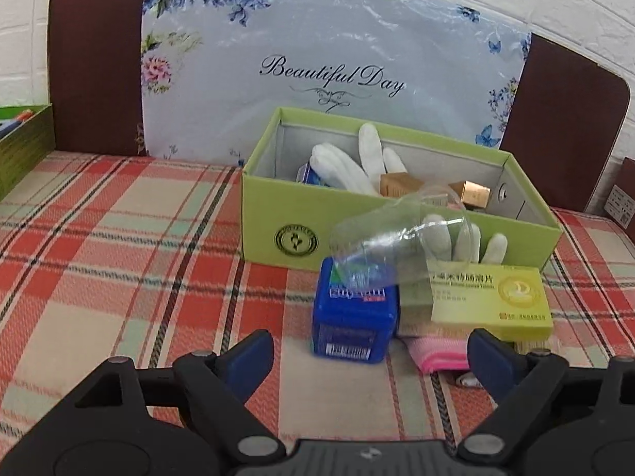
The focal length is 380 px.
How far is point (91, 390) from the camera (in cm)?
7.0
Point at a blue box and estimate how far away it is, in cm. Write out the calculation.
Pixel: (354, 325)
Opposite edges: (314, 304), (397, 319)
Apparent span = sqrt((397 - 314)^2 + (319 - 304)^2) = 84 px
Physical span: about 5.3 cm
Depth = focal length * physical span / apparent span = 380 * 5.3 / 84 = 24.0 cm
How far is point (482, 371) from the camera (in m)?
0.122
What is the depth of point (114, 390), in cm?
7.7
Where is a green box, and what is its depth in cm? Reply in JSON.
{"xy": [288, 218], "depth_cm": 29.3}
